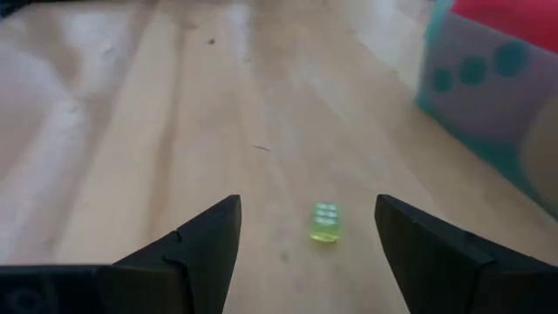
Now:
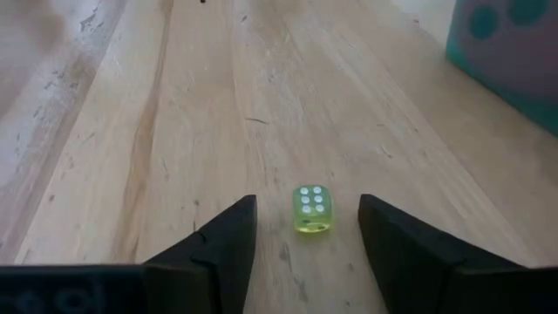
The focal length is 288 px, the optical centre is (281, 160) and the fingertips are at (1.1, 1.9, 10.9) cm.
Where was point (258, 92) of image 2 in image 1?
[261, 124]
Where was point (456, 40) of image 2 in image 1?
[424, 92]
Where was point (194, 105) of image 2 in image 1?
[207, 132]
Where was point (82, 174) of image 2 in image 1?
[110, 187]
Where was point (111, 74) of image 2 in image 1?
[131, 100]
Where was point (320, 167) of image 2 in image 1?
[313, 189]
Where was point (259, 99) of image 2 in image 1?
[262, 131]
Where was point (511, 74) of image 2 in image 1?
[465, 121]
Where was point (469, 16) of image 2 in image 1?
[432, 73]
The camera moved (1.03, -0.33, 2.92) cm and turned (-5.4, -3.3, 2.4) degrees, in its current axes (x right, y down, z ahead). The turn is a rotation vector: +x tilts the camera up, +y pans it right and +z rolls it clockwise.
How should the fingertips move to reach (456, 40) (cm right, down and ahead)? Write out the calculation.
Match in image 1: (424, 92)
Lens distortion: small, but the shift is too small to rely on once the turn is undone
Depth by eye ≈ 16.4 cm
Right of the camera ≈ 10.1 cm
Down from the camera ≈ -6.9 cm
Offset = (right, down, depth) − fingertips = (10.1, -6.9, 16.4) − (1.1, 1.9, 10.9) = (9.0, -8.8, 5.5) cm
Would closing now pinch that exact spot? no
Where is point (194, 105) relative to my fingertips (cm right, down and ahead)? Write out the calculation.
Match in image 1: (207, 132)
Lens distortion: small
With the camera's turn undone = (207, 132) rotated by (5.4, 3.3, -2.4) degrees = (222, 108)
Disparity in x = 222 − 194 = 28 px
Pixels from centre = 222 − 281 = -59 px
Depth = (focal length × move right − pixels from centre × move ahead) ÷ disparity = (288 × 1.03 − (-59) × 2.92) ÷ 28 = (296.64 − (-172.28)) ÷ 28 = 468.92 ÷ 28 = 16.7 cm
Right of the camera = (x − centre x) × depth ÷ focal length = (194 − 281) × 16.7 ÷ 288 = -5.0 cm
Down from the camera = (y − centre y) × depth ÷ focal length = (105 − 160) × 16.7 ÷ 288 = -3.2 cm
Offset = (right, down, depth) − fingertips = (-5.0, -3.2, 16.7) − (1.1, 1.9, 10.9) = (-6.1, -5.1, 5.8) cm
Would closing now pinch that exact spot? no
